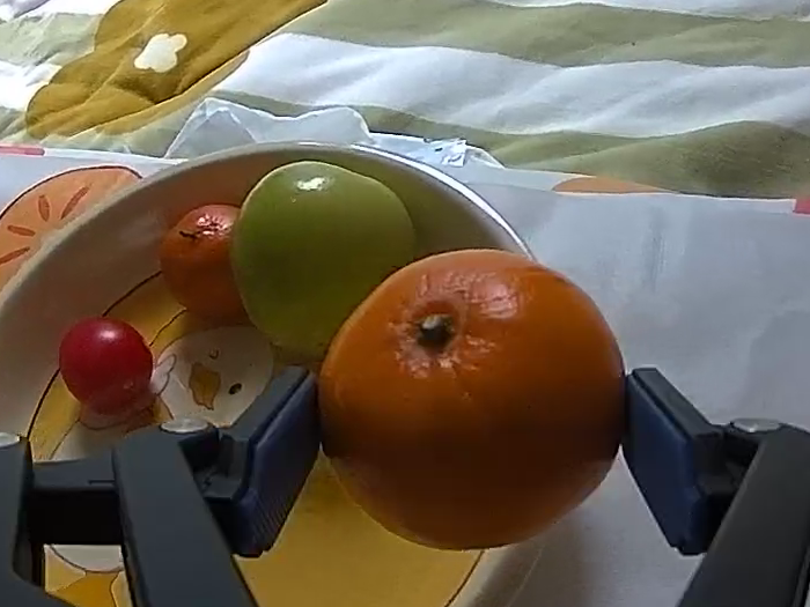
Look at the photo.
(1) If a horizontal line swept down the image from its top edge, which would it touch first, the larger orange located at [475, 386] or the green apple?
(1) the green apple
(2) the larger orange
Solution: 1
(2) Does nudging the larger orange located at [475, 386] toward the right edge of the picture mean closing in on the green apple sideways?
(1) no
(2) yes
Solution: 1
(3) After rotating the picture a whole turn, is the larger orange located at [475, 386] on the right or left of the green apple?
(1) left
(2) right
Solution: 2
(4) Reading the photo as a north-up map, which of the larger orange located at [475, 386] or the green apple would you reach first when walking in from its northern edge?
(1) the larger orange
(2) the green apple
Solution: 2
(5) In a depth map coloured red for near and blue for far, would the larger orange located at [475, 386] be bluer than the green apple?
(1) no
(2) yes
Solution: 1
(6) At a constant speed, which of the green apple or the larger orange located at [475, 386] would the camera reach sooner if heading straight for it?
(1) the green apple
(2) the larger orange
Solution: 2
